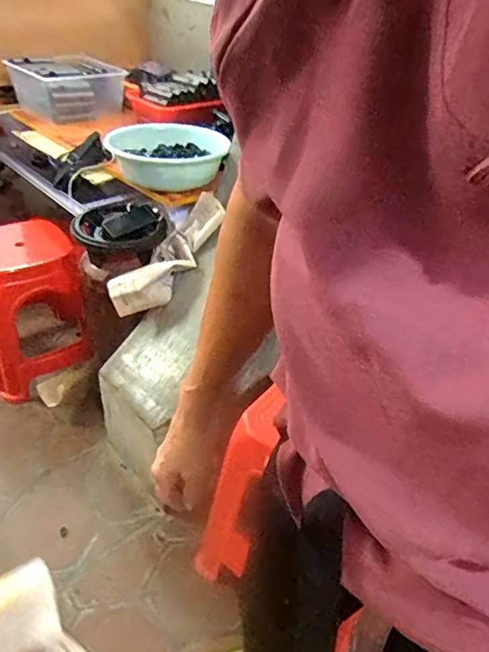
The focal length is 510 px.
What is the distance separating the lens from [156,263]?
3.975 feet

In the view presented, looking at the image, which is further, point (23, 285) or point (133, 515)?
point (23, 285)

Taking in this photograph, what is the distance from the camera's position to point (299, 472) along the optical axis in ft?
1.328

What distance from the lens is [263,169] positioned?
0.800 feet

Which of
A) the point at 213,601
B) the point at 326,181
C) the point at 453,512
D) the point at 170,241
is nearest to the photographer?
the point at 326,181

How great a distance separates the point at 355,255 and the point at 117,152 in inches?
42.26

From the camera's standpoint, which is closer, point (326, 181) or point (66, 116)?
point (326, 181)

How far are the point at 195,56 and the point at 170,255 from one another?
2.942 ft

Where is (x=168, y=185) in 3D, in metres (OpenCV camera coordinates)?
(-0.180, -0.333, 1.215)

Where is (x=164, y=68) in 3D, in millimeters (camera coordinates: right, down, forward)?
(-282, -910, 1808)

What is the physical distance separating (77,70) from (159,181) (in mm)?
697

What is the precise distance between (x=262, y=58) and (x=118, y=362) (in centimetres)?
108.9

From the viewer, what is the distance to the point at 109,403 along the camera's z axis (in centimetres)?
127.2

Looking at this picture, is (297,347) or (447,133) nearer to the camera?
(447,133)

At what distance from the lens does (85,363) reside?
1.501 m

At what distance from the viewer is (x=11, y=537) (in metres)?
1.219

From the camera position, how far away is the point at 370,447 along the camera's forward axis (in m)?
0.258

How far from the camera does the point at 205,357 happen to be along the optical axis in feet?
1.627

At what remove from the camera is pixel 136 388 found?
120.1 cm

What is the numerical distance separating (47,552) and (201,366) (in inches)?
38.02

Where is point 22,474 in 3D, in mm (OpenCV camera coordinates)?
(-606, 406, 1395)

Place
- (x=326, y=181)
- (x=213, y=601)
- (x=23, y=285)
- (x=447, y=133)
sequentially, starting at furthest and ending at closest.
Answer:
(x=23, y=285) > (x=213, y=601) > (x=326, y=181) > (x=447, y=133)

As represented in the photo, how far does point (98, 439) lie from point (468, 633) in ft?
4.087
